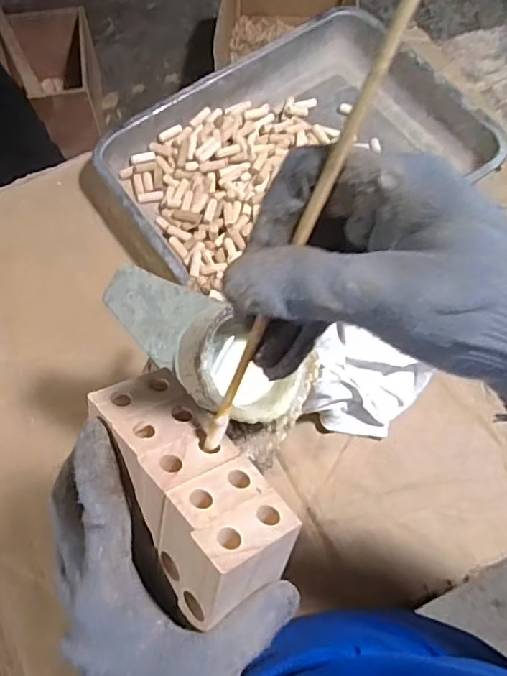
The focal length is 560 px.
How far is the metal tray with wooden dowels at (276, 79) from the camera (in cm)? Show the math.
Edge pixels: (140, 233), (446, 81)
Real size ≈ 39.2 cm
Size in pixels = √((446 - 140)² + (233 - 81)²) = 342 px
Depth = focal length × real size / size in pixels = 560 × 39.2 / 342 = 64.2 cm
